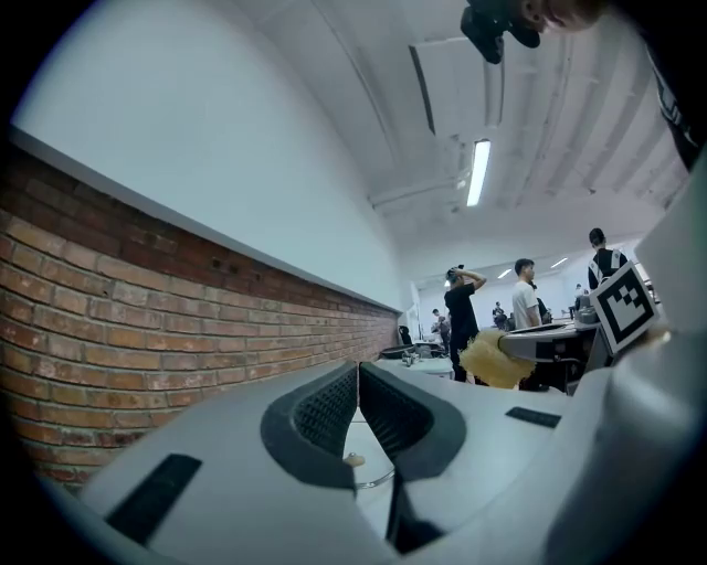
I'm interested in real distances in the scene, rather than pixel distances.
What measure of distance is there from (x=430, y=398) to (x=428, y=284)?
514.9cm

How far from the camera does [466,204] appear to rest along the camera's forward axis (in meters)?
2.282

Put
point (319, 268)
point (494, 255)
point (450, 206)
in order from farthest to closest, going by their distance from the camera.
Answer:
1. point (494, 255)
2. point (450, 206)
3. point (319, 268)

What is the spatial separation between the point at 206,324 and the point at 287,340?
399mm

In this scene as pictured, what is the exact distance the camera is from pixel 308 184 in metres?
0.893

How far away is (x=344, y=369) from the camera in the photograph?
0.307 ft

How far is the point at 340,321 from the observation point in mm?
1287

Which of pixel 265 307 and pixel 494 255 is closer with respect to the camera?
pixel 265 307

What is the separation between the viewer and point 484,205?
300.0 cm

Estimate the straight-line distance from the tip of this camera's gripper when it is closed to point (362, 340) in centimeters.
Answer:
161.6

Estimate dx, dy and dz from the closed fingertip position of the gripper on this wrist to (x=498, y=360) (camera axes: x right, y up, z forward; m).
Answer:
(0.180, -0.052, 0.057)

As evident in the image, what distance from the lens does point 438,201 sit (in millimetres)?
2576

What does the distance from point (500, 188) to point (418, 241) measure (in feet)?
6.824

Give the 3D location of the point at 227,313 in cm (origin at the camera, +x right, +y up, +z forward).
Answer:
(-47.6, -12.5, 52.2)

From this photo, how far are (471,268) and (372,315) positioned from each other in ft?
8.652

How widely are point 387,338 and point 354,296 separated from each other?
4.606ft

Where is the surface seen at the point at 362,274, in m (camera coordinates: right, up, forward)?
(0.065, 0.056, 1.507)

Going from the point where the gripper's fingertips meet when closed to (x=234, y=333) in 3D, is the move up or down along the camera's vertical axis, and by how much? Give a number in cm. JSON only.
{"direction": "down", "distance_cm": 15.0}

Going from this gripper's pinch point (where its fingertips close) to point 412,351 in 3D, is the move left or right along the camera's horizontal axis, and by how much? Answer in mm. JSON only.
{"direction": "right", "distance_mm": 652}

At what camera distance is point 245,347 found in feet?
1.856

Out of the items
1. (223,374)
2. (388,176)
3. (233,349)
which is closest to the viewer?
(223,374)

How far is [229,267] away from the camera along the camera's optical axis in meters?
0.556

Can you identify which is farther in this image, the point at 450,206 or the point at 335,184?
the point at 450,206

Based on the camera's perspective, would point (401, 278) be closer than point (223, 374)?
No

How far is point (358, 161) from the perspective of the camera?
1.864 meters

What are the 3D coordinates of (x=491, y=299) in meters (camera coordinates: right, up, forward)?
(3.841, -0.549, 3.975)

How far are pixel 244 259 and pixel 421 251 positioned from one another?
3553mm
